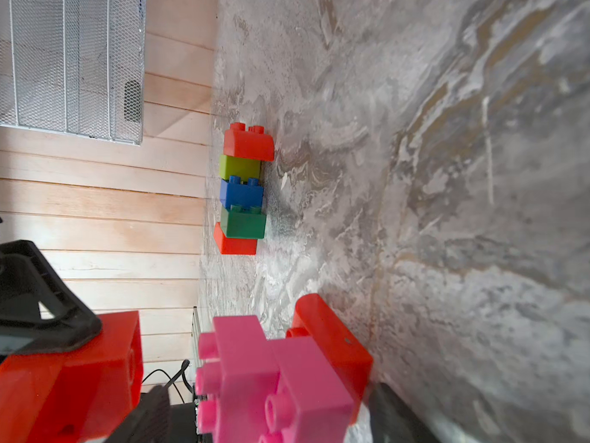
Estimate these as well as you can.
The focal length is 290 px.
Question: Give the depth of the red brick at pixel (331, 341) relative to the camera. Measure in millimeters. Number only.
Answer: 117

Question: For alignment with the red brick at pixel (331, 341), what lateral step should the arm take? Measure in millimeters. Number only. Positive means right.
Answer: 23

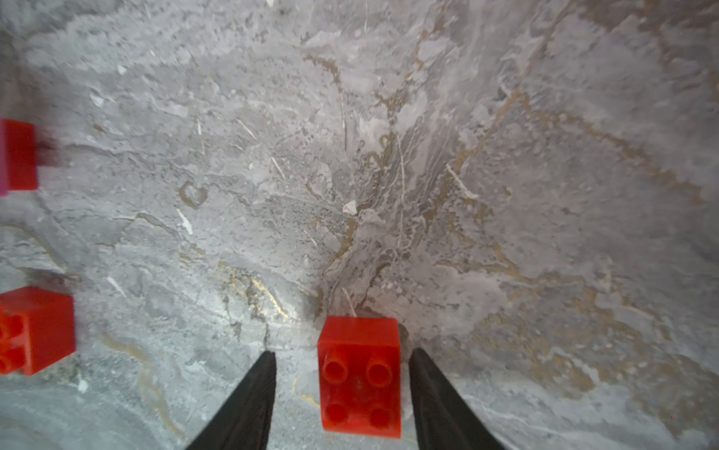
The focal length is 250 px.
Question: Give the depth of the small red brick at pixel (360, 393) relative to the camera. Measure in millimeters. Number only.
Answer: 98

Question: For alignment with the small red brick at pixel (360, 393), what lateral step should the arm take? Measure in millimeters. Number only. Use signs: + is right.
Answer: 5

